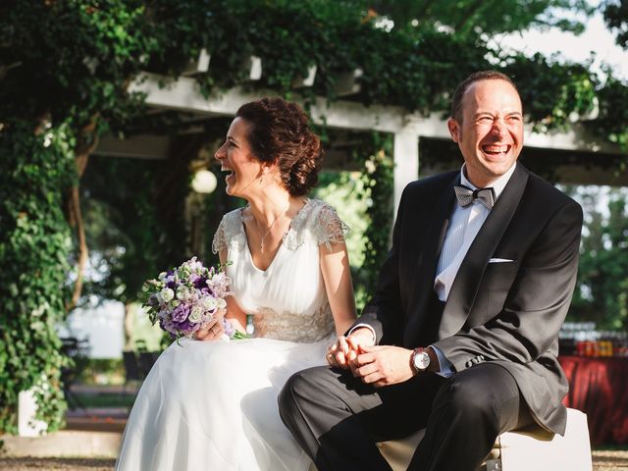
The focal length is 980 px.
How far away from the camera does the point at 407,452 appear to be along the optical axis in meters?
3.48

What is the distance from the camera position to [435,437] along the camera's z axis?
3.03 metres

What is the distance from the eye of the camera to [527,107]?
10.3m

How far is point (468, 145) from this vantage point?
356 cm

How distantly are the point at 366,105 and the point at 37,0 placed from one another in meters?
3.50

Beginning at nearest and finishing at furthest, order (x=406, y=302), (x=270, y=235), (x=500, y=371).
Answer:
(x=500, y=371)
(x=406, y=302)
(x=270, y=235)

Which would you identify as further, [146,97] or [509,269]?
[146,97]

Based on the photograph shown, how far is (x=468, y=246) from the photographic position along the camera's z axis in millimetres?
3555

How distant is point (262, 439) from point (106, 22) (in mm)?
5385

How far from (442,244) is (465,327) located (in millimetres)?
361

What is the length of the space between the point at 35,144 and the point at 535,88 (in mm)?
5128

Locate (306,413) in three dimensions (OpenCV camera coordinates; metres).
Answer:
(-0.02, 0.60, 3.31)

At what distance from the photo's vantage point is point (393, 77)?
9711 millimetres

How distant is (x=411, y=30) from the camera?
992cm

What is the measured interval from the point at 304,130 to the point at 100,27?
4.22m

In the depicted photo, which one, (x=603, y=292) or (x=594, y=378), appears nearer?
(x=594, y=378)

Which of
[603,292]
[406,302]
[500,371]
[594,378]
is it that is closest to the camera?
[500,371]

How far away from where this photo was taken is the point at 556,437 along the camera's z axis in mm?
3354

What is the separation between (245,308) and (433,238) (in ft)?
3.56

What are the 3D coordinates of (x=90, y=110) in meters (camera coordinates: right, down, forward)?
(-1.95, -1.09, 8.59)

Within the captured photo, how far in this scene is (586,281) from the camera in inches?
1307

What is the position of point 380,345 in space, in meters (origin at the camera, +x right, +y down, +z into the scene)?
(0.23, 0.39, 3.47)

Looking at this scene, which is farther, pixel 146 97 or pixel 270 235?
pixel 146 97
